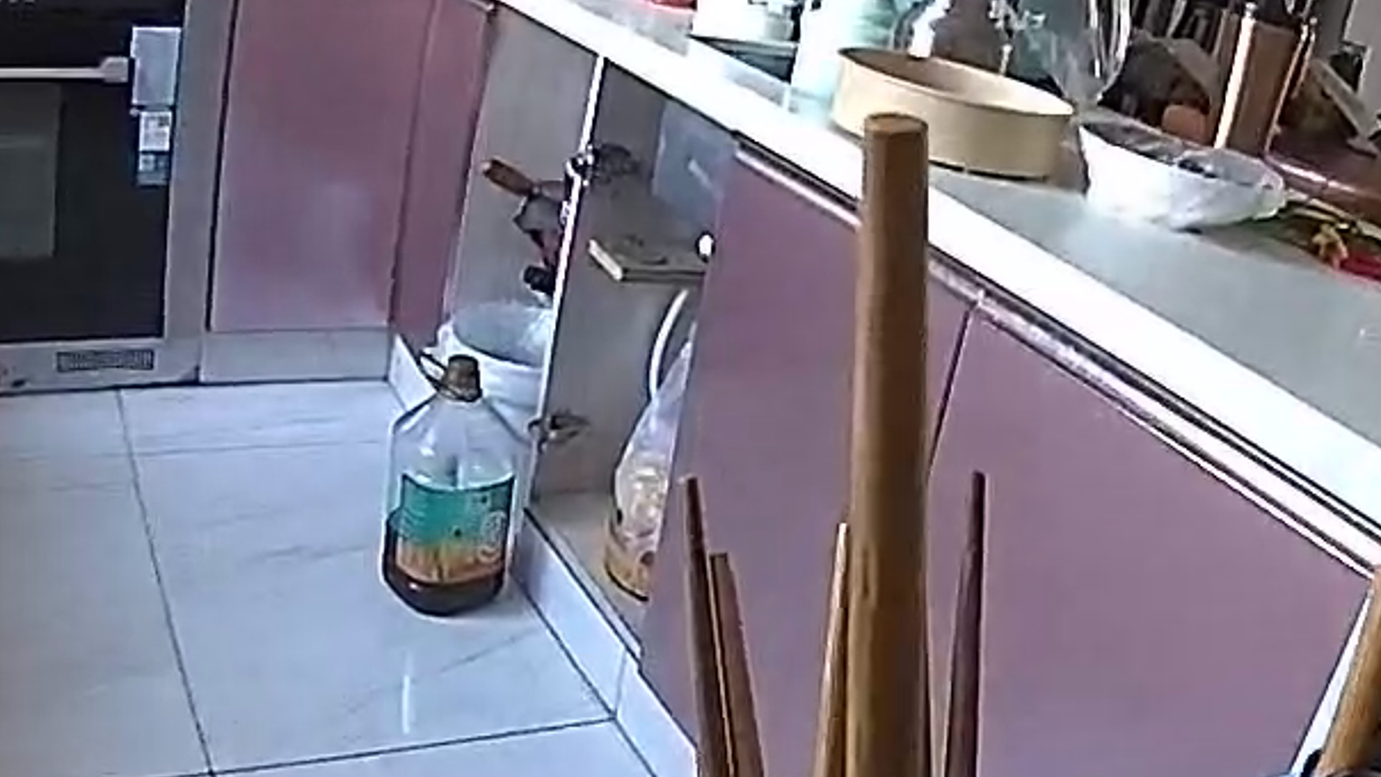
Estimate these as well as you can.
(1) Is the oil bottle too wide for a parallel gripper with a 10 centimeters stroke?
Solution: Yes
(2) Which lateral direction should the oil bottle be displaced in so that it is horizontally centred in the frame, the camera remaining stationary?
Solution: right
